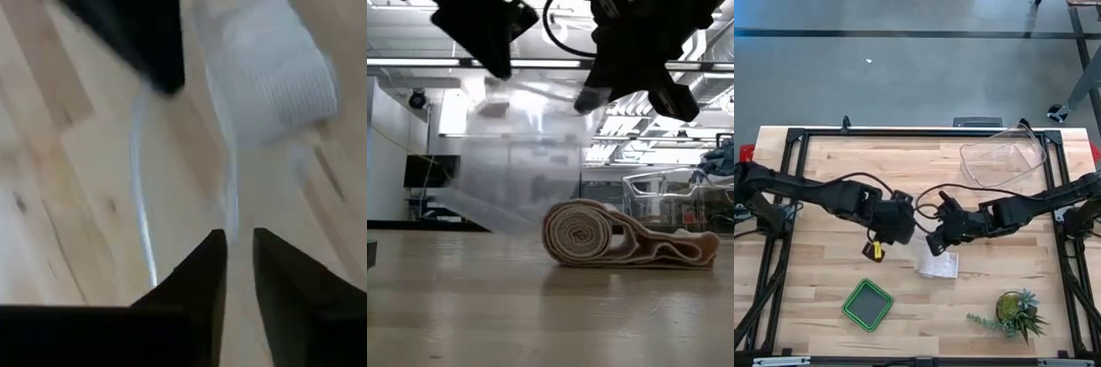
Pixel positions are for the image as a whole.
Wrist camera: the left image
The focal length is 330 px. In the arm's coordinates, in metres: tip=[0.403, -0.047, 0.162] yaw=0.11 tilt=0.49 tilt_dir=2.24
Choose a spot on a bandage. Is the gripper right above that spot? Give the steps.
Bandage: pixel (277, 77)
Going straight down, the gripper lands at: (277, 221)
Error right in the image: about 0.005 m
Error up in the image: about 0.104 m
Image right, in the arm's axes = (cos(yaw), sin(yaw)) = (cos(0.11), sin(0.11)) = (0.994, 0.110)
Image up, in the arm's axes = (-sin(yaw), cos(yaw)) = (-0.110, 0.994)
Move = error right * image right + error up * image up = 0.005 * (0.994, 0.110) + 0.104 * (-0.110, 0.994) = (-0.006, 0.104) m
New position = tip + move = (0.403, -0.047) + (-0.006, 0.104) = (0.397, 0.057) m
Distance to move = sqrt((-0.006)^2 + 0.104^2) = 0.104 m
Lined up (within 0.02 m)? 0.104 >= 0.02, so no
